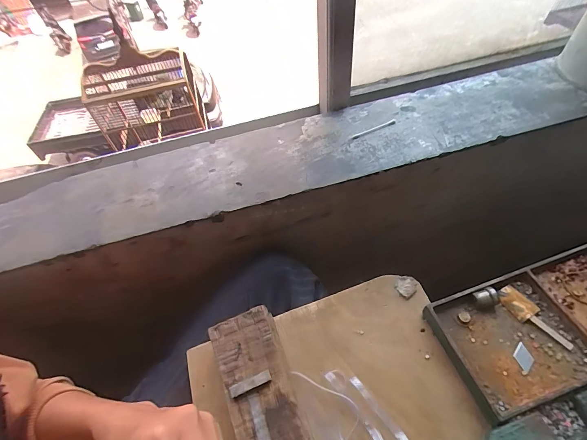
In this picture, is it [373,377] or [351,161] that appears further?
[351,161]

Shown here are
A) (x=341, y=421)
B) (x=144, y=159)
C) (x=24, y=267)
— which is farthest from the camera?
(x=144, y=159)

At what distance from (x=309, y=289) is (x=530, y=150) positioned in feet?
1.360

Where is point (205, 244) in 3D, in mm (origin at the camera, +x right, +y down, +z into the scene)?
(-127, 35, 453)

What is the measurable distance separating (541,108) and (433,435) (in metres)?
0.474

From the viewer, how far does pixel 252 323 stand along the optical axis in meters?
0.368

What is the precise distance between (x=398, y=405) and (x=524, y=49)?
0.669 metres

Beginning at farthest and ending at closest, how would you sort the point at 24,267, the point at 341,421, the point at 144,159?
1. the point at 144,159
2. the point at 24,267
3. the point at 341,421

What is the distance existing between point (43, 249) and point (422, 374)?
48.9cm

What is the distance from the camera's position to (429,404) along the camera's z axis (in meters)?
0.345

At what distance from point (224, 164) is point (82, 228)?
0.675 feet

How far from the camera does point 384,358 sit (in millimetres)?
376

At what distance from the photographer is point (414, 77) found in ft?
1.895

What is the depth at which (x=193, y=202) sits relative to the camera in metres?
0.426

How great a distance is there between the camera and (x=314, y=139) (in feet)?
1.578

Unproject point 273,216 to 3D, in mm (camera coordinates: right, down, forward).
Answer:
(-28, -5, 442)

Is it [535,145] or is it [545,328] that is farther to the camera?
[535,145]

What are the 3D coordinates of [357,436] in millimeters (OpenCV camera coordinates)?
(68, 232, 336)

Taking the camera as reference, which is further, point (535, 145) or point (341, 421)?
point (535, 145)

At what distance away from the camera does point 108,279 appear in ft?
1.477

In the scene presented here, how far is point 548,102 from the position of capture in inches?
18.81

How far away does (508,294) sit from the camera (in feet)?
1.260
